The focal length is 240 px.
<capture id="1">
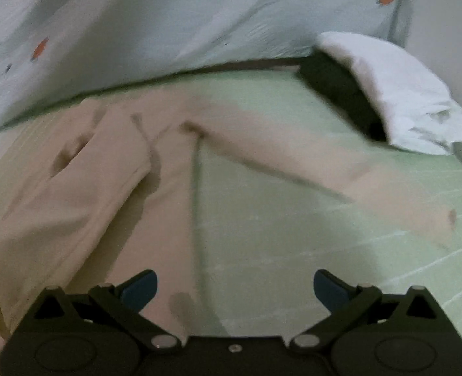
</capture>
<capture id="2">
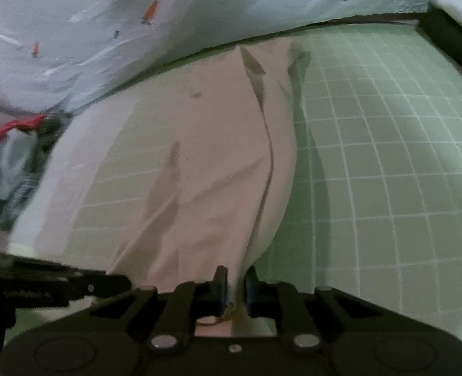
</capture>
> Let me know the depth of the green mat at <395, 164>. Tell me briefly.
It's 21.9 cm away.
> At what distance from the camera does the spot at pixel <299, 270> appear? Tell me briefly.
That's 19.5 cm.
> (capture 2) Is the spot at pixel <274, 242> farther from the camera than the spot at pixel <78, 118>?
nope
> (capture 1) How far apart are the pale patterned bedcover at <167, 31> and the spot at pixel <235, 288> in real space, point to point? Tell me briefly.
About 48.8 cm apart.
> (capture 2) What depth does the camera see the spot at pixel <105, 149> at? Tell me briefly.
Estimated at 46.2 cm.
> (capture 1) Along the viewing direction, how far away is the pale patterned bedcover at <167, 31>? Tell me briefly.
Depth: 41.5 cm.
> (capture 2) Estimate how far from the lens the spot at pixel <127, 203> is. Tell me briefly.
Approximately 33.2 cm.
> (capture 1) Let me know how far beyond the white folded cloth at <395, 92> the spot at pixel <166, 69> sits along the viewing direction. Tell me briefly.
Around 20.9 cm deeper.
